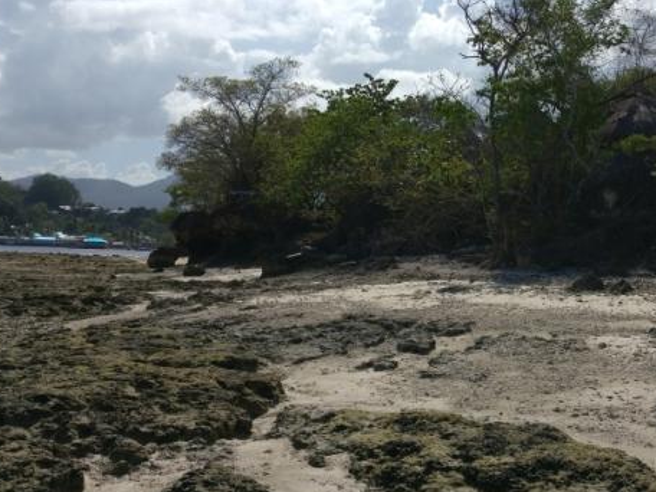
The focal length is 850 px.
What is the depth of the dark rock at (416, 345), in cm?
691.2
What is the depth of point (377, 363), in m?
6.340
